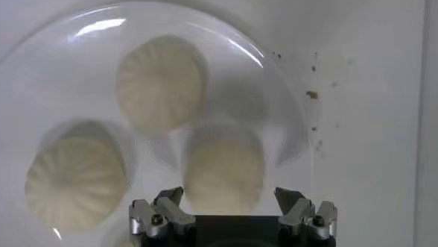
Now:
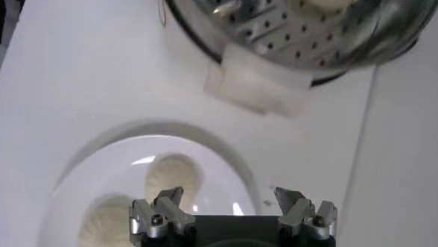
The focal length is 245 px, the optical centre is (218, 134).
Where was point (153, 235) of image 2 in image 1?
on the gripper
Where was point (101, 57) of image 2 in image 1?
out of view
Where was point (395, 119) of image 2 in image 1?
out of view
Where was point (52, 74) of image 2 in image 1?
out of view
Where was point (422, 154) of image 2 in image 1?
out of view
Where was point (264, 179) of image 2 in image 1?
[300, 59]
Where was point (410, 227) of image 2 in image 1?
out of view
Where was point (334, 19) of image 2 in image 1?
out of view
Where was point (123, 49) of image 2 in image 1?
out of view
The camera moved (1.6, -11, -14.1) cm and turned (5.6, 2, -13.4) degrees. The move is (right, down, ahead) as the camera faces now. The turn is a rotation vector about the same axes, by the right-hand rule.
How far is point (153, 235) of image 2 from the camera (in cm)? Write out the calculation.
Match in image 1: it moves with the camera, so can't triangulate
Depth ≈ 14.1 cm
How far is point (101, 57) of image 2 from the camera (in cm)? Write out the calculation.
Match in image 1: out of view, so can't triangulate
Depth ≈ 37.1 cm
